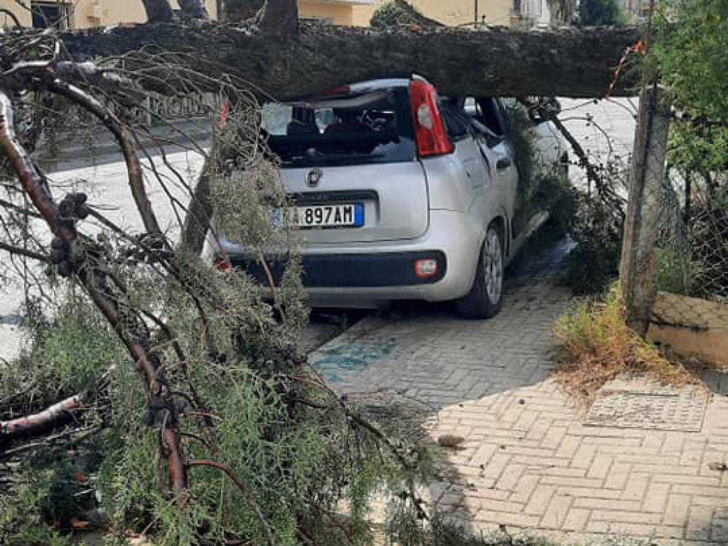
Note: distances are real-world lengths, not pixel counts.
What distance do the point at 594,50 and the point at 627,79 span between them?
37 centimetres

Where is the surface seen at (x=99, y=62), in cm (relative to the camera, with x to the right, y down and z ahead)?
(-81, -64, 306)

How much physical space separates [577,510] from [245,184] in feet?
7.00

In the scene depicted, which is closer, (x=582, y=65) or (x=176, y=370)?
(x=176, y=370)

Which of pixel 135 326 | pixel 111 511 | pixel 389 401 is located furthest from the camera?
pixel 389 401

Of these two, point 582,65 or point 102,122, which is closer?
point 102,122

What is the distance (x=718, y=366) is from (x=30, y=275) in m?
4.10

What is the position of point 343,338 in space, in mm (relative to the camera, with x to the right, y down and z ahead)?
(-146, 458, 6996)

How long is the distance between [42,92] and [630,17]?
525cm

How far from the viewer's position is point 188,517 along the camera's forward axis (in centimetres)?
231

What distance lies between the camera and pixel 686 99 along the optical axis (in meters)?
5.71

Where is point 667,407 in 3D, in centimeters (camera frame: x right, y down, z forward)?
(160, 71, 530)

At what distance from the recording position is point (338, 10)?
37.6m

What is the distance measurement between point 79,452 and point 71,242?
228cm

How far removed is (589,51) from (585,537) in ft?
14.0

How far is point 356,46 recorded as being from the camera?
7.15 meters

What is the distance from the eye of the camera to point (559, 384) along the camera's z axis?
19.0 ft

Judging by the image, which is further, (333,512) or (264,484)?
(333,512)

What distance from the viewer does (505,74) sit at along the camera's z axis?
734cm

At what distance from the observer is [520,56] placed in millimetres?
7293

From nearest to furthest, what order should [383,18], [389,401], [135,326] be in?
[135,326]
[389,401]
[383,18]

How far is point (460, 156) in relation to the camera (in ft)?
22.6

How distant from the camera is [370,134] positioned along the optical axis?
673 cm
